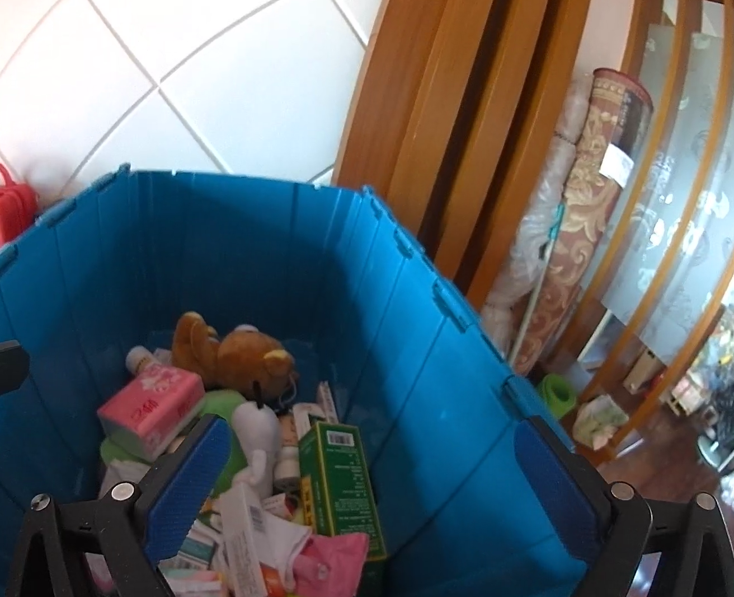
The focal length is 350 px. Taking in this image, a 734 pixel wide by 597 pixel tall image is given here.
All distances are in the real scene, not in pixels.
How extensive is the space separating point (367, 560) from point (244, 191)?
1.631 ft

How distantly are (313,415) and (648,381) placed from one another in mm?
2795

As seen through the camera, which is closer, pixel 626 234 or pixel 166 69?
pixel 166 69

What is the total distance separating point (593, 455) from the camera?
896 millimetres

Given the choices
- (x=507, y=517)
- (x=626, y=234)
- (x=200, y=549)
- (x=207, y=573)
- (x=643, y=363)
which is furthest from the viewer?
(x=643, y=363)

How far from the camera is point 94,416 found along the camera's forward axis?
0.294 meters

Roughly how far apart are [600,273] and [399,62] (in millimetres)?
893

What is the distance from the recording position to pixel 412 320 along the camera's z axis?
308 millimetres

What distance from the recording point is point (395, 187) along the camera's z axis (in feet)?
2.294

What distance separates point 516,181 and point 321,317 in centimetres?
55.8

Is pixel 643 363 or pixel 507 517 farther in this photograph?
pixel 643 363

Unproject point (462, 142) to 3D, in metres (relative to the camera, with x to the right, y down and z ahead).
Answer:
(0.209, -0.346, 0.689)

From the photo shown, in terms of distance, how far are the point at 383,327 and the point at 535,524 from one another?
0.253 m

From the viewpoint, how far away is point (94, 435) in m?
0.284

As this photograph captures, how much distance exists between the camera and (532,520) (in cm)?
14.0

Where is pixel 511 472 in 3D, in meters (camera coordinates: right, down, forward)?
(0.083, 0.099, 0.168)

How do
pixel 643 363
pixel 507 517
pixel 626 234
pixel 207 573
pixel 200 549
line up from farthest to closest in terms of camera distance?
pixel 643 363 → pixel 626 234 → pixel 200 549 → pixel 207 573 → pixel 507 517

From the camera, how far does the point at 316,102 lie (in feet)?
2.175

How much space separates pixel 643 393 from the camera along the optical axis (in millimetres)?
1971

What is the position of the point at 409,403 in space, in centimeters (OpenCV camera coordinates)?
(3.6, 9.0, 28.7)

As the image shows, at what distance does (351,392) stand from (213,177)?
1.200 feet

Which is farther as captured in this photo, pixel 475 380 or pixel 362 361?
pixel 362 361

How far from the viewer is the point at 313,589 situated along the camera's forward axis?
0.203 m
